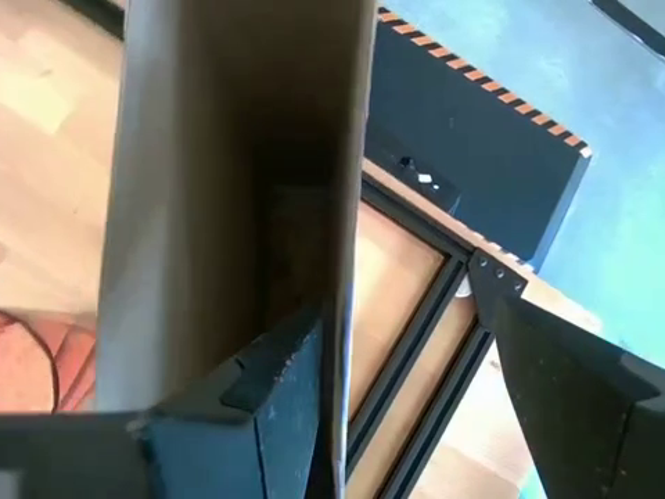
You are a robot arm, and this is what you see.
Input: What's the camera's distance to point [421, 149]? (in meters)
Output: Roughly 1.353 meters
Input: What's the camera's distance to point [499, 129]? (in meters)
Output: Roughly 1.399 meters
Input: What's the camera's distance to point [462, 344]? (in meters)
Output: Roughly 0.416 meters
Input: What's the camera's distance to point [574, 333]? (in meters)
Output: Roughly 0.080 meters
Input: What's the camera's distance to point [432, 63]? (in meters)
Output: Roughly 1.385 meters
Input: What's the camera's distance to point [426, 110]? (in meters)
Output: Roughly 1.367 meters
